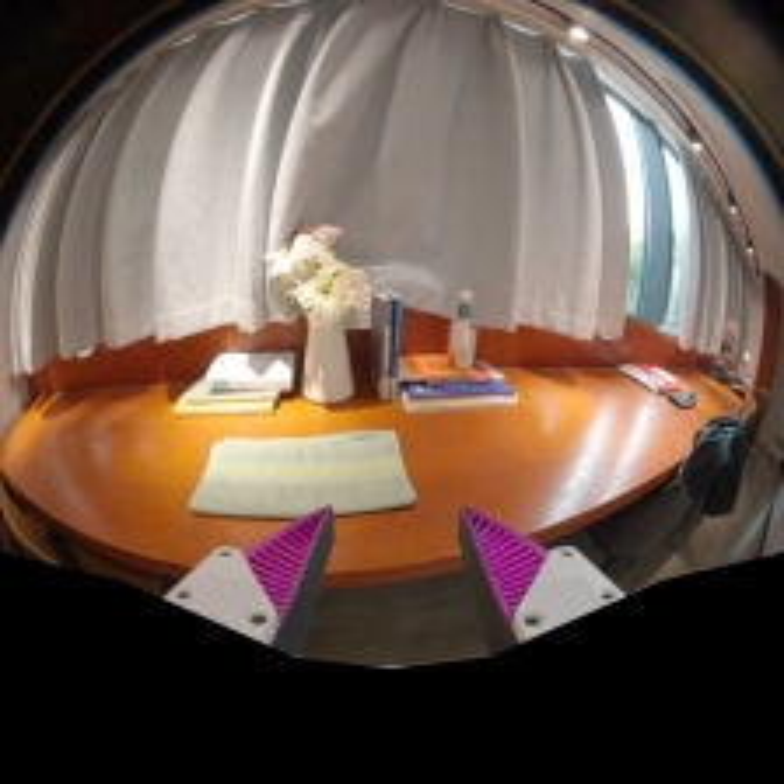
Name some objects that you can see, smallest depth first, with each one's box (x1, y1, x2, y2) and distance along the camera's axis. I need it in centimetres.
1. green placemat: [189, 430, 416, 518], 49.0 cm
2. flower bouquet: [270, 224, 371, 402], 57.3 cm
3. book: [172, 399, 276, 416], 62.0 cm
4. book: [182, 378, 280, 402], 65.8 cm
5. book: [203, 354, 294, 392], 67.6 cm
6. book: [371, 290, 392, 402], 68.0 cm
7. white flower vase: [301, 315, 354, 402], 68.4 cm
8. book: [402, 382, 514, 399], 73.0 cm
9. white bottle: [448, 290, 476, 368], 73.2 cm
10. book: [399, 354, 504, 385], 78.0 cm

